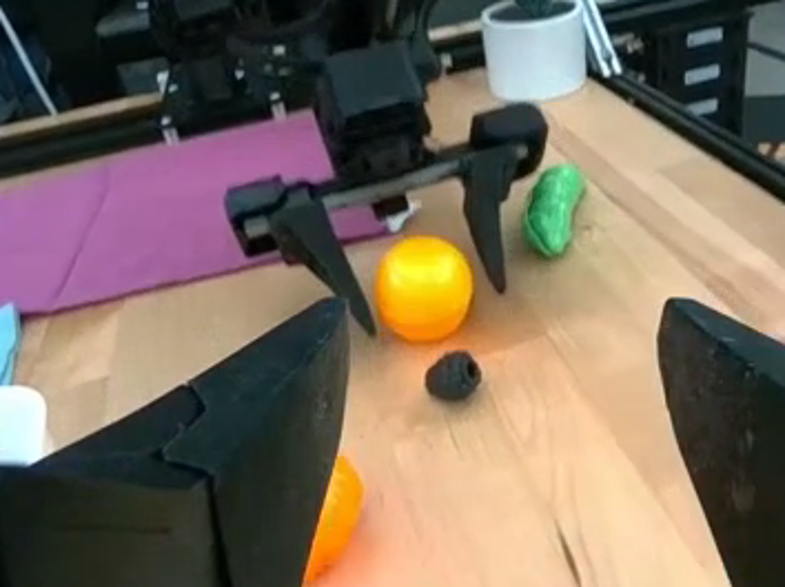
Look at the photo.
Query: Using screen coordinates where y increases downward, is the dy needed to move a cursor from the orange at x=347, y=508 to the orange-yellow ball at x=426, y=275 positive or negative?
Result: Negative.
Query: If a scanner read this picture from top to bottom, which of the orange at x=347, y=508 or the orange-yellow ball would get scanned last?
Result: The orange.
